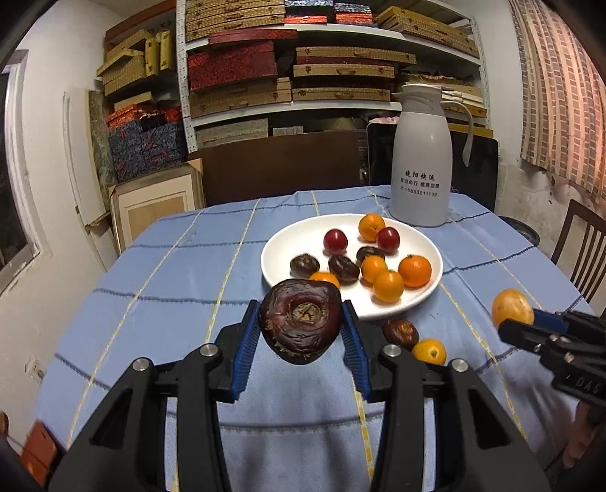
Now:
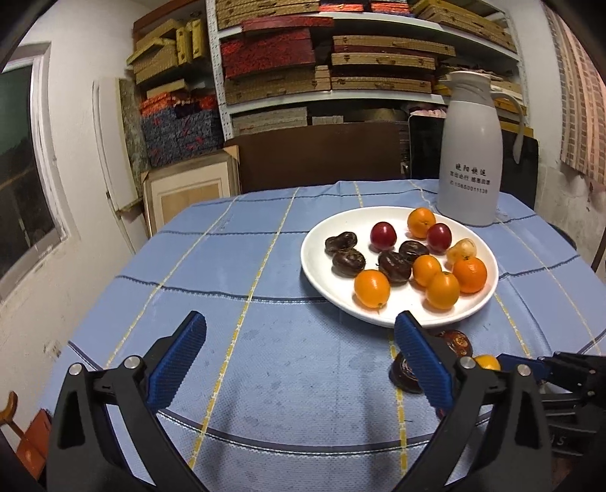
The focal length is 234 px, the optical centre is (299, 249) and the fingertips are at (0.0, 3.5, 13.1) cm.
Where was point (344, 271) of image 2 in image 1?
[301, 274]
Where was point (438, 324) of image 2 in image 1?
[382, 314]
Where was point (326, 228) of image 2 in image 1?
[284, 236]
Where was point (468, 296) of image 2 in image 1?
[414, 290]
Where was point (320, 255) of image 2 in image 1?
[279, 261]
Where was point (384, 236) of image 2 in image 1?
[335, 242]
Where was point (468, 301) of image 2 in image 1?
[413, 294]
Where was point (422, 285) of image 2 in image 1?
[370, 282]
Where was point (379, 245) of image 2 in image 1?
[331, 250]
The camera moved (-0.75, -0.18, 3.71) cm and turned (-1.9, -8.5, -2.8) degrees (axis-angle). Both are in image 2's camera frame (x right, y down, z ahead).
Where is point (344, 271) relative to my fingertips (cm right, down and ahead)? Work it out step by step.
Match in image 1: (301, 274)
Lens distortion: small
Corrected for the turn = (301, 274) rotated by (1.9, 8.5, 2.8) degrees = (335, 267)
Shift in x = 335 - 344 = -9 px, too small to triangulate
Estimated depth ~ 26.9 cm
Right of the camera = (x - centre x) * depth / focal length = (344 - 299) * 26.9 / 234 = 5.2 cm
Down from the camera = (y - centre y) * depth / focal length = (271 - 249) * 26.9 / 234 = 2.5 cm
Offset = (right, down, depth) - fingertips = (5.2, 2.5, 26.9) - (0.0, 3.5, 13.1) = (5.2, -1.0, 13.8) cm
Would closing now pinch that exact spot? no
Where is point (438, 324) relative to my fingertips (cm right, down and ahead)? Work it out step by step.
Match in image 1: (382, 314)
Lens distortion: too large to triangulate
Estimated depth ~ 16.1 cm
Right of the camera ~ 11.6 cm
Down from the camera ~ 6.3 cm
Offset = (right, down, depth) - fingertips = (11.6, 6.3, 16.1) - (0.0, 3.5, 13.1) = (11.6, 2.8, 3.0) cm
Would closing now pinch that exact spot? no
